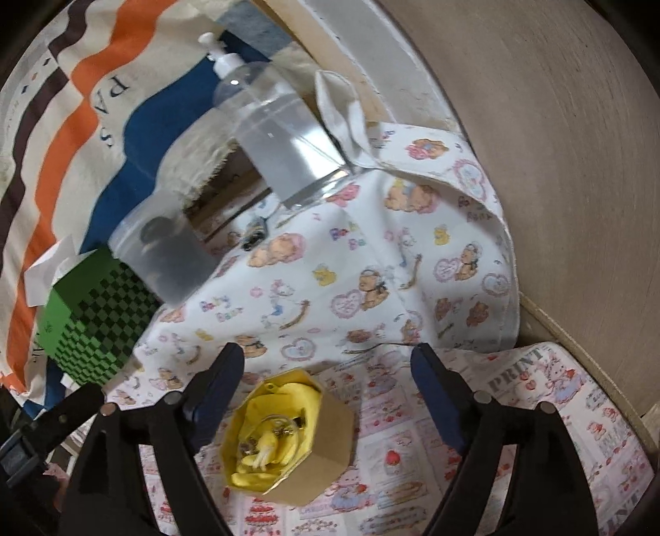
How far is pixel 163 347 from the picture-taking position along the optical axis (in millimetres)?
228

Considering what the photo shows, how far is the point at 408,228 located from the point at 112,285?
1.181ft

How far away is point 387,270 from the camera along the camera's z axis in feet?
0.611

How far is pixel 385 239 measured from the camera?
179 mm

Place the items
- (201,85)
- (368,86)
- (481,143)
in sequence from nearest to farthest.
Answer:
(481,143)
(201,85)
(368,86)

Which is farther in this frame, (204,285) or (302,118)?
(204,285)

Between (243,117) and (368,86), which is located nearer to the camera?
(243,117)

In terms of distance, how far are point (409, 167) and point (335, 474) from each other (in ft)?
0.735

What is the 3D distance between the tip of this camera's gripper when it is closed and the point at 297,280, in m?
0.082

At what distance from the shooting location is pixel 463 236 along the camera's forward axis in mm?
201

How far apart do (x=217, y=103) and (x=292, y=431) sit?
0.300 metres

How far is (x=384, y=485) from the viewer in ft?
0.417

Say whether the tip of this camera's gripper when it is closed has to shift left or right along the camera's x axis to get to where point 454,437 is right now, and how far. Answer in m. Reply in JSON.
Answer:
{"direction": "right", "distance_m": 0.038}

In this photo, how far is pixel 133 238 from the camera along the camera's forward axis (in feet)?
0.603

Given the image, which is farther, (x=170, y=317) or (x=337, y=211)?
(x=170, y=317)

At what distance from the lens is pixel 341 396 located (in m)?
0.217

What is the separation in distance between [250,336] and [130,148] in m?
0.245

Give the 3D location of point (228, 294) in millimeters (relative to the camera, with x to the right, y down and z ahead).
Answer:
(-85, 14, 202)

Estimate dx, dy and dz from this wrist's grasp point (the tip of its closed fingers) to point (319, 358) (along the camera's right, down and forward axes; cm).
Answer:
(-1.1, 4.7, 12.2)

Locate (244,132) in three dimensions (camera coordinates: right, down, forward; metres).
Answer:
(-0.075, -0.130, 0.190)

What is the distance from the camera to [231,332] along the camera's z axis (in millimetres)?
219

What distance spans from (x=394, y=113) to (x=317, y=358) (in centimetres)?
28.2

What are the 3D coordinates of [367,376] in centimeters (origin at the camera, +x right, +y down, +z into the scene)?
(3.7, 9.3, 22.5)

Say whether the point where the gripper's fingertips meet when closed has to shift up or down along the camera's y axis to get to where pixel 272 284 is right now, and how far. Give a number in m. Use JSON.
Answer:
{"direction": "up", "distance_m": 0.031}

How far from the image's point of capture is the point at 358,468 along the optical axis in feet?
0.481

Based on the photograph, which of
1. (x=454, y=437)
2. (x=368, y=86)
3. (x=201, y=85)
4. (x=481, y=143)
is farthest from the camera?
(x=368, y=86)

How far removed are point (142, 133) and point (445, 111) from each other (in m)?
0.282
